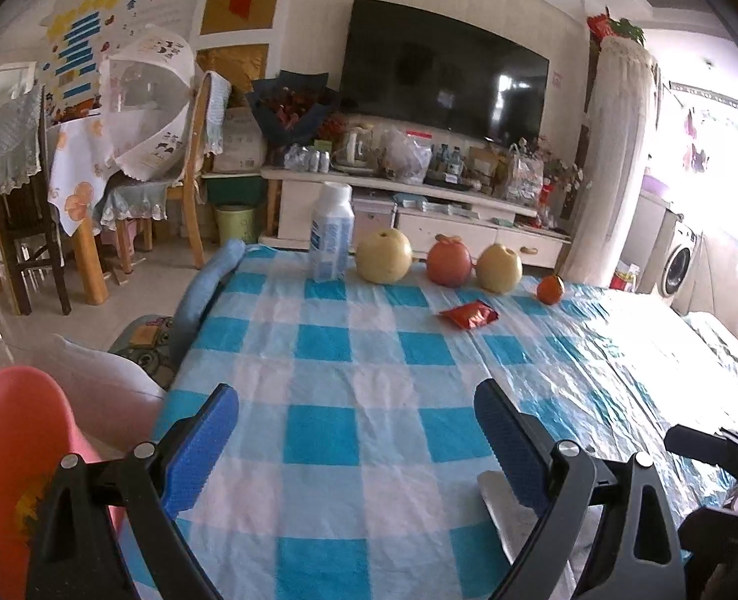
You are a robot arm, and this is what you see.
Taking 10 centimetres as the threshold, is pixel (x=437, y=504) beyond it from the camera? yes
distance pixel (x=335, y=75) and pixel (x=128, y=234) approximately 133.6 centimetres
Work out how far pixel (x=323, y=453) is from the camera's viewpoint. approximately 20.2 centimetres
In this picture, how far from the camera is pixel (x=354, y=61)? approximately 119.4 centimetres
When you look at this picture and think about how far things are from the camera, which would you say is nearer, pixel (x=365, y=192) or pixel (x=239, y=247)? pixel (x=239, y=247)
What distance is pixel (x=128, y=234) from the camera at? approximately 116.9 centimetres
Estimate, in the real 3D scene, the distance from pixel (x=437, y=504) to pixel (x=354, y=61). approximately 168.7 centimetres
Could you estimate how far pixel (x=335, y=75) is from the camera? approximately 125.7 centimetres
